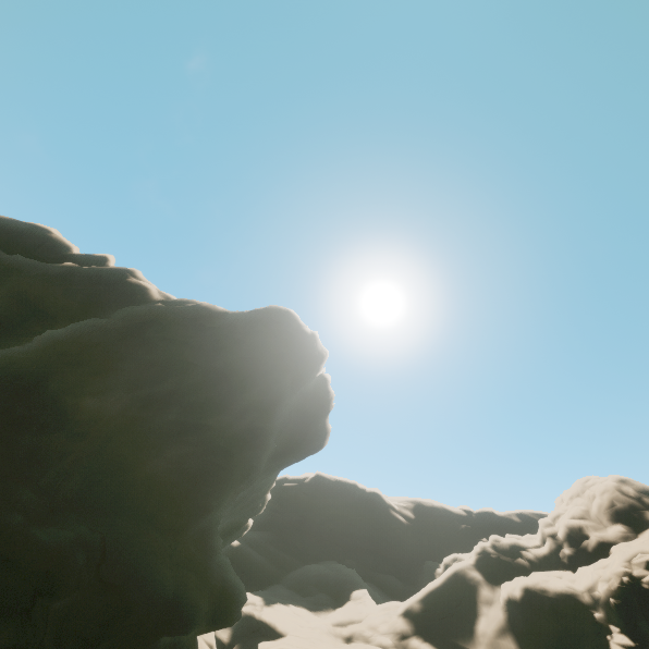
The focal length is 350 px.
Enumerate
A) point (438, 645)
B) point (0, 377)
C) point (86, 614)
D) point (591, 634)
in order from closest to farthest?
point (86, 614), point (0, 377), point (591, 634), point (438, 645)

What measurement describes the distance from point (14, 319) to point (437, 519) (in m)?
59.8

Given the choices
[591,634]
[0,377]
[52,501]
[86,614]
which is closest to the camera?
[86,614]

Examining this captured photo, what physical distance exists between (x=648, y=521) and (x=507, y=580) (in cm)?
1167

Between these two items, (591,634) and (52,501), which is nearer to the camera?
(52,501)

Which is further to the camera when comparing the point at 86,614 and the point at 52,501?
the point at 52,501

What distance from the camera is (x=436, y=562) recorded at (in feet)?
149

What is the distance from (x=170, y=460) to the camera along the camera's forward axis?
52.6ft

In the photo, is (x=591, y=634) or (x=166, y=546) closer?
(x=166, y=546)

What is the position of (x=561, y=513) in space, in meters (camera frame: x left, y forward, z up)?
(-22.55, 32.39, -18.08)

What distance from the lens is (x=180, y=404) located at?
655 inches

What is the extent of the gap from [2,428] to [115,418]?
366 centimetres

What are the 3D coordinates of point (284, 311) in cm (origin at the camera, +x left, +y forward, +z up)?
(302, 2676, 87)

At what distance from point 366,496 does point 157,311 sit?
147ft

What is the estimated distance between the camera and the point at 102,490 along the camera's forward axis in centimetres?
1393

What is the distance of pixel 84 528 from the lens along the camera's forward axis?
12227 mm

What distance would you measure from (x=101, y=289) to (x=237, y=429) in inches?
575

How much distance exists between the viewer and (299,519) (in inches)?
1907

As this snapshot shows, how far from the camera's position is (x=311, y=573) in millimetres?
37154

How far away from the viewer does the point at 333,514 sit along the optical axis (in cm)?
5022

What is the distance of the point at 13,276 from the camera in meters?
23.3

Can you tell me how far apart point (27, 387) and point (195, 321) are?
27.9 ft

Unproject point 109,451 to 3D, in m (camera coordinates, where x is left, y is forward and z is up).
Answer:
(9.16, 14.94, -5.46)
